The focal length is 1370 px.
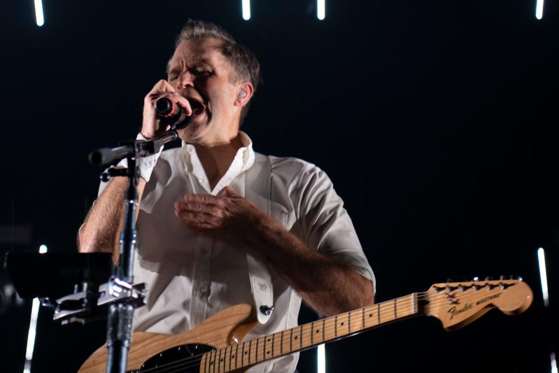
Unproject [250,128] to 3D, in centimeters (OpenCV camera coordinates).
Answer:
(-11, -21, 496)

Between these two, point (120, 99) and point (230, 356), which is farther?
point (120, 99)

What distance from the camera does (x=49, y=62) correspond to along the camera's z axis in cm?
538

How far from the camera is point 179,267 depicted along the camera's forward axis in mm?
4422

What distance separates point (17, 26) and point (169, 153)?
102cm

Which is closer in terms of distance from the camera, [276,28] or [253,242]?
[253,242]

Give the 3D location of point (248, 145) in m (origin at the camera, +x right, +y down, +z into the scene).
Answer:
(-0.11, -0.15, 4.87)

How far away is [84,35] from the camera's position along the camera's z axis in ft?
17.9

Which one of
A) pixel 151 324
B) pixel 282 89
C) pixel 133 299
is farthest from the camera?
pixel 282 89

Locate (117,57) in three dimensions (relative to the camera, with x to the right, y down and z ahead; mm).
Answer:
(-633, -503, 5355)

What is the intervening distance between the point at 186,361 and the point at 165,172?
1.03 metres

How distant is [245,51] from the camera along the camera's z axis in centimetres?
517

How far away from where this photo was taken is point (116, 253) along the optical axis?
14.6ft

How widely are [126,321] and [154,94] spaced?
171cm

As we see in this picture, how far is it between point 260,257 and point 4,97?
4.77 feet

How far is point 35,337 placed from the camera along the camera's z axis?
470 cm

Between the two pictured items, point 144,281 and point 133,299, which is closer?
point 133,299

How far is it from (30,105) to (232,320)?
170cm

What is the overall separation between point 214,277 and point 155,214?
35 centimetres

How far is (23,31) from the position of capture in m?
5.46

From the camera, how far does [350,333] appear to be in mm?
3656

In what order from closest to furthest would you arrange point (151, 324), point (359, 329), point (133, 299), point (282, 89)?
point (133, 299), point (359, 329), point (151, 324), point (282, 89)

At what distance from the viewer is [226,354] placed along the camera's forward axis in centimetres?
386
